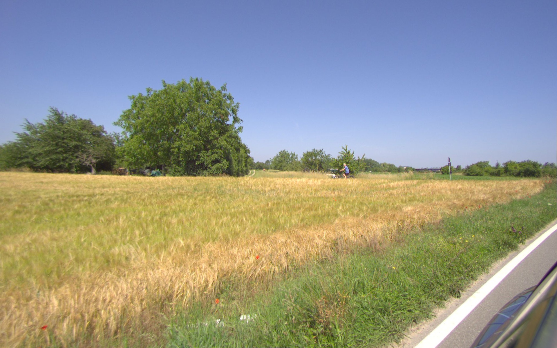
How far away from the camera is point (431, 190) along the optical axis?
15529mm

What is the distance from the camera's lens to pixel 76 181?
72.1 ft

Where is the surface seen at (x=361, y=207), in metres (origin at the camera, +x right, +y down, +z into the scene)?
(3.03, 1.22, 10.06)

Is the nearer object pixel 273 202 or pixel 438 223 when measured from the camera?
pixel 438 223

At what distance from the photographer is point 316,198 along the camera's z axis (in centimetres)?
1364

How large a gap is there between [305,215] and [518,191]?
11718 mm

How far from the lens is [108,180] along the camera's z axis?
74.7 feet

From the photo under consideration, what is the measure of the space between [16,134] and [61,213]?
47.8 meters

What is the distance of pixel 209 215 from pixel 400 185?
45.9 feet

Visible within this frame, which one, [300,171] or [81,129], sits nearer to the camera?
[81,129]

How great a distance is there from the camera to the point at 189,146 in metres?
26.7

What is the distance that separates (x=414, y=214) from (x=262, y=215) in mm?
4373

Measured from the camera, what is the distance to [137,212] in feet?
31.1

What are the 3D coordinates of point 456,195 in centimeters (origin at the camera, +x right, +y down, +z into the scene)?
(814, 106, 1288)

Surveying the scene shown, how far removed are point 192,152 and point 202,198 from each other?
15.1 meters

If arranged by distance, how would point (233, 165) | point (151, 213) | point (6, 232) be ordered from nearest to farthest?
point (6, 232)
point (151, 213)
point (233, 165)

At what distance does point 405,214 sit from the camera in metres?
7.72

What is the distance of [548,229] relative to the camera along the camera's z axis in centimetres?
711

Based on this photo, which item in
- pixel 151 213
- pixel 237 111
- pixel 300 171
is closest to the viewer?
pixel 151 213

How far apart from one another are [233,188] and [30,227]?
36.7 ft

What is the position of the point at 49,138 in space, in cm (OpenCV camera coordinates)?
(-2873, -395, 3669)

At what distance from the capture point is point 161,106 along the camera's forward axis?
93.1ft

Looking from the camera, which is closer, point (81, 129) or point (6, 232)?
point (6, 232)
